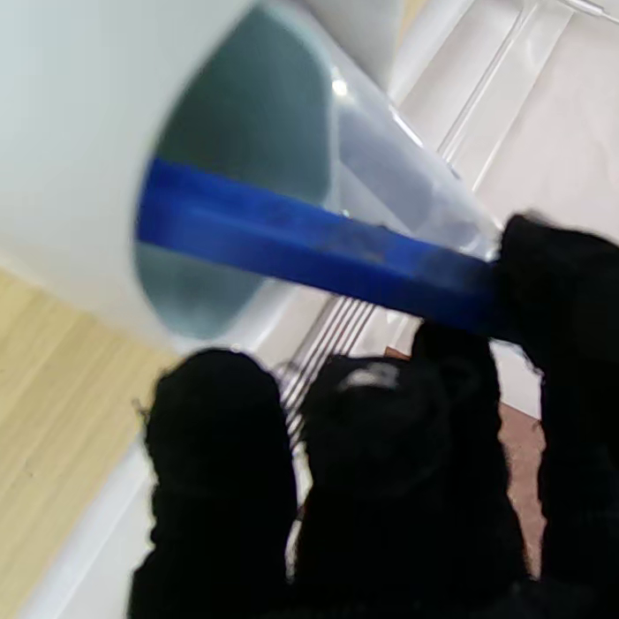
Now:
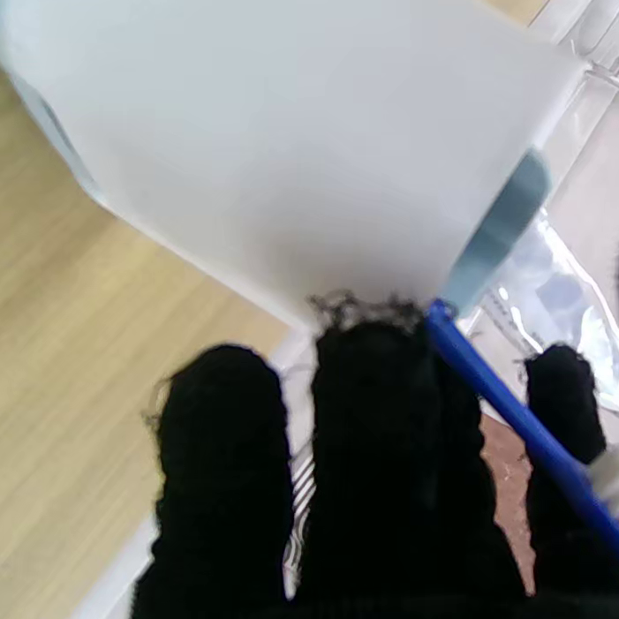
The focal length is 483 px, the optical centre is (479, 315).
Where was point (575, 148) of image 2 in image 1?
[528, 79]
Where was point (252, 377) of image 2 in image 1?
on the gripper
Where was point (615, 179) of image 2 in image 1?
[574, 111]
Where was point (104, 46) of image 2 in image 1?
out of view
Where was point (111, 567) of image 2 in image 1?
[55, 566]
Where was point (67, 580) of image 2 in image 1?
out of view
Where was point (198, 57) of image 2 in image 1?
out of view
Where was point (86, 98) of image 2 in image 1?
out of view
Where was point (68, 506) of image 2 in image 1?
out of view
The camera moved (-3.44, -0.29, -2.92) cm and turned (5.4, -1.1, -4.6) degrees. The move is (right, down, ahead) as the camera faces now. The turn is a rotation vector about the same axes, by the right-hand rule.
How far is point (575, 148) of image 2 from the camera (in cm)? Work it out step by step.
Same point in image 1: (528, 79)
Lens distortion: small
Corrected for the turn = (528, 79) rotated by (-5.4, 1.1, 4.6) degrees = (552, 137)
Disparity in x = 552 - 575 = -23 px
Pixels from centre = 552 - 479 = 73 px
Depth = (focal length × move right - pixels from centre × move ahead) / disparity = (483 × (-3.44) - 73 × (-2.92)) / (-23) = (-1661.52 - (-213.16)) / (-23) = -1448.36 / (-23) = 63.0 cm
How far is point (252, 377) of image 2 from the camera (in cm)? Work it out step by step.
Same point in image 1: it moves with the camera, so can't triangulate
Depth ≈ 8.8 cm
